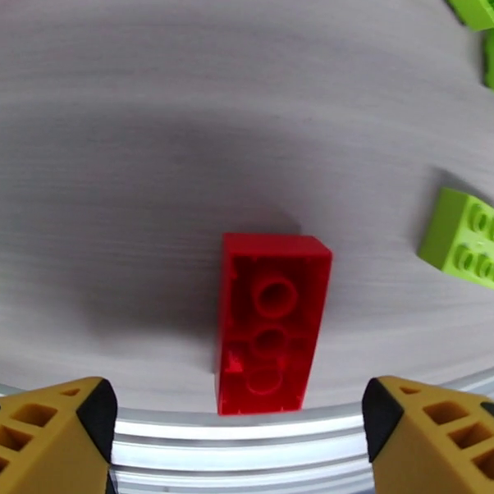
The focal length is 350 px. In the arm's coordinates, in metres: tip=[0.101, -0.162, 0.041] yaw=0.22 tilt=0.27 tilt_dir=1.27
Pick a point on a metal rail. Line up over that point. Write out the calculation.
Metal rail: pixel (217, 455)
Where the gripper would land: (226, 380)
Offset right in the picture ≈ -0.001 m
Offset up in the picture ≈ -0.061 m
Picture right, in the arm's axes = (cos(yaw), sin(yaw)) = (cos(0.22), sin(0.22)) = (0.976, 0.218)
Picture up, in the arm's axes = (-sin(yaw), cos(yaw)) = (-0.218, 0.976)
Move = offset right · picture right + offset up · picture up = -0.001 · (0.976, 0.218) + (-0.061) · (-0.218, 0.976) = (0.012, -0.060) m
Goal = tip + move = (0.101, -0.162) + (0.012, -0.060) = (0.113, -0.222) m
Length of the move = √(0.012² + (-0.060)²) = 0.061 m
Already lined up (within 0.02 m)? 0.061 ≥ 0.02, so no
